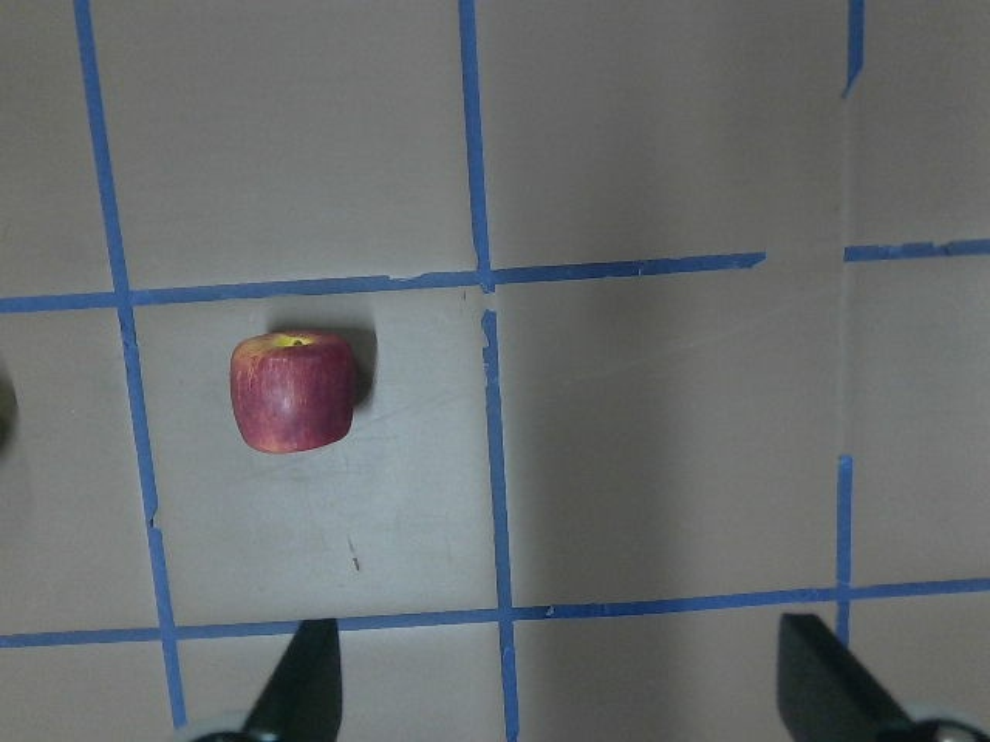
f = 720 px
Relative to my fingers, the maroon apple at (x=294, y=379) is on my left.
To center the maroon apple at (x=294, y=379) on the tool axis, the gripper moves 13.3cm left and 2.5cm up.
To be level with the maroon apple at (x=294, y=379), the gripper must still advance 25.8cm.
